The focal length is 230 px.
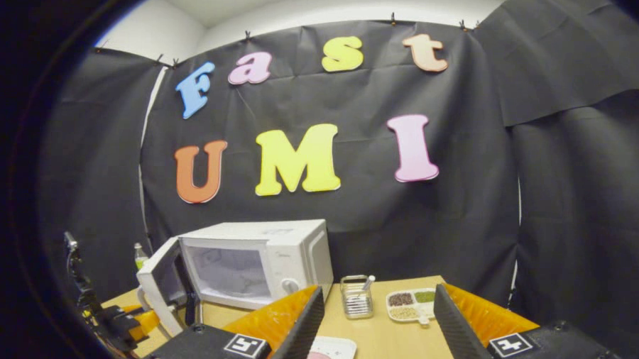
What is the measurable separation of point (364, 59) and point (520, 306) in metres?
1.391

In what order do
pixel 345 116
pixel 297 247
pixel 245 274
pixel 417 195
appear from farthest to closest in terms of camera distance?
pixel 345 116, pixel 417 195, pixel 245 274, pixel 297 247

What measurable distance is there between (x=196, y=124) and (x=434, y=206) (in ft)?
3.719

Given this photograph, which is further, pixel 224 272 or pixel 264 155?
pixel 264 155

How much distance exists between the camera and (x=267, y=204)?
2.950ft

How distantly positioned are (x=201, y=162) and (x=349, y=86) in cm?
74.4

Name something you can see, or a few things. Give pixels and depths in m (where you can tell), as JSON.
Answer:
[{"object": "plate", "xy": [341, 350], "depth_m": 0.325}, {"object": "open door", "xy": [163, 280]}, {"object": "white microwave", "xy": [270, 259], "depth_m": 0.479}]

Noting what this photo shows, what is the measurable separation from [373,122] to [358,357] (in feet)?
2.740

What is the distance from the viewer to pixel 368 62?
86.9 cm

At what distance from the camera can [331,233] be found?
0.813 metres

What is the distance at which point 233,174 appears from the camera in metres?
0.937

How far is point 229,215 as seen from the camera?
3.030 ft

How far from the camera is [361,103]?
85.1 cm

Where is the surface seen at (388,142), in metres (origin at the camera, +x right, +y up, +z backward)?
(0.247, 0.157, -0.804)

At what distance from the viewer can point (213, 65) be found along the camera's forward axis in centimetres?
98.8

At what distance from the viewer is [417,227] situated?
74.3 cm

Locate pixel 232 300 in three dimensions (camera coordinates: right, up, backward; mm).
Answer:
(-281, -383, -546)

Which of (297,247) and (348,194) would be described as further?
(348,194)
